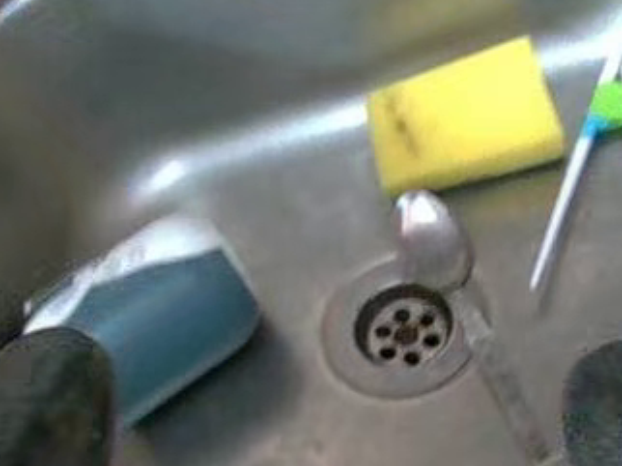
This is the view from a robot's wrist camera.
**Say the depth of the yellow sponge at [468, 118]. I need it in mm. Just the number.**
397

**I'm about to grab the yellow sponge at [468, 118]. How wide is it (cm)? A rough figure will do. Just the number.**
9

